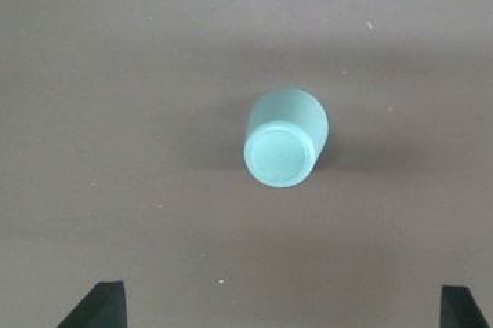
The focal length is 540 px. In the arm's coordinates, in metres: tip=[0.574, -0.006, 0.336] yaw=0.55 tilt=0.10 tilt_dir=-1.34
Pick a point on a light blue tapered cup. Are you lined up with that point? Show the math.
Light blue tapered cup: at (287, 126)
Spot straight below the gripper: (319, 91)
Error right in the image: about -0.023 m
Error up in the image: about -0.011 m
Image right, in the arm's axes = (cos(yaw), sin(yaw)) = (cos(0.55), sin(0.55)) = (0.853, 0.523)
Image up, in the arm's axes = (-sin(yaw), cos(yaw)) = (-0.523, 0.853)
Move = error right * image right + error up * image up = -0.023 * (0.853, 0.523) + (-0.011) * (-0.523, 0.853) = (-0.014, -0.021) m
Target = tip + move = (0.574, -0.006) + (-0.014, -0.021) = (0.560, -0.027) m
Length of the move = sqrt((-0.014)^2 + (-0.021)^2) = 0.025 m
Lined up (within 0.02 m)? 0.025 >= 0.02, so no
